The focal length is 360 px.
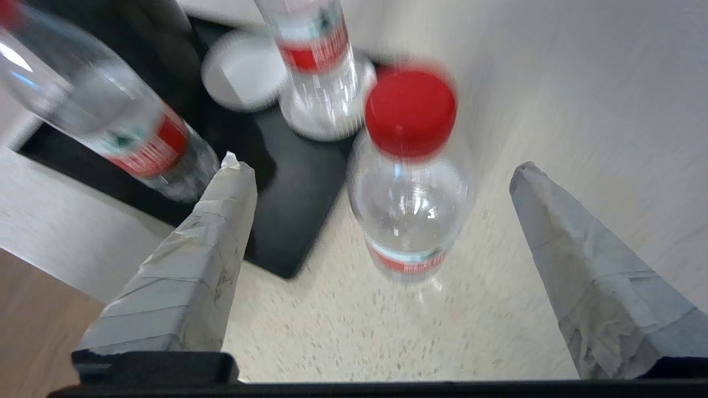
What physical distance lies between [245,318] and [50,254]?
217 mm

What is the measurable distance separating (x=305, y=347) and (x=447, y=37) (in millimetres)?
341

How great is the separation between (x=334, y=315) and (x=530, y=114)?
259 mm

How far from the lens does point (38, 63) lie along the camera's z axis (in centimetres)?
21.0

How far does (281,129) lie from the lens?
36.9 centimetres

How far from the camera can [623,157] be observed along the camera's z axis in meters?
0.308

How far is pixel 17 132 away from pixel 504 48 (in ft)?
1.809

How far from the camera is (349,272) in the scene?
0.987 feet

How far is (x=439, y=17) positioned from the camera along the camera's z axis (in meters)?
0.396

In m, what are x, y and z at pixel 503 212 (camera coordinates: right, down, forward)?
(0.126, 0.011, 0.304)

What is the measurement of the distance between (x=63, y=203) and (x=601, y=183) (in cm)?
51.7

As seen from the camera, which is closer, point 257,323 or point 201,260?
point 201,260

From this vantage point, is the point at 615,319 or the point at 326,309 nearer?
the point at 615,319

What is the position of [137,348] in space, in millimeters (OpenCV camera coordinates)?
(-39, 27, 63)

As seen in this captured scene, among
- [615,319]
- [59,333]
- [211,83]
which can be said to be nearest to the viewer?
[615,319]

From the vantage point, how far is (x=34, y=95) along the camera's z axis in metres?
0.213

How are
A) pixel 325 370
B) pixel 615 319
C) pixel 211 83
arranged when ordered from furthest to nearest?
pixel 211 83, pixel 325 370, pixel 615 319

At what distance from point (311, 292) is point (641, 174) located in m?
0.298

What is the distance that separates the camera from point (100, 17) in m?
0.298

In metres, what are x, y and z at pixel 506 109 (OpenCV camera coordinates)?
(0.145, -0.087, 0.343)

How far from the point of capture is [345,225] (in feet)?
1.043

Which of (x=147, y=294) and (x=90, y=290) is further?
(x=90, y=290)

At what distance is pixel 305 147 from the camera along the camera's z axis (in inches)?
13.99
